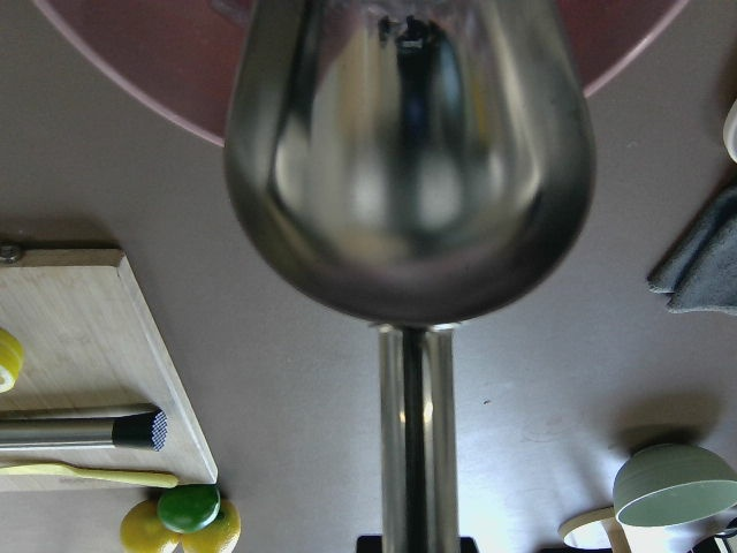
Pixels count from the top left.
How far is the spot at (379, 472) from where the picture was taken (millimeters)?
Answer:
It's about 600 millimeters away.
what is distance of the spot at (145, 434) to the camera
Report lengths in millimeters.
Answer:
It's 429 millimeters away.
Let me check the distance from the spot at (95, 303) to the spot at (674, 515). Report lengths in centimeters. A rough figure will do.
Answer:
Roughly 65 centimeters.
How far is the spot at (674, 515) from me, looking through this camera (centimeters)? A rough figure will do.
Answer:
About 61 centimeters.
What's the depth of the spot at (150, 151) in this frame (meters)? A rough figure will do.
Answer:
I'd say 0.29 meters.
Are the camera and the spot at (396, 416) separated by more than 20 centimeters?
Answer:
nope
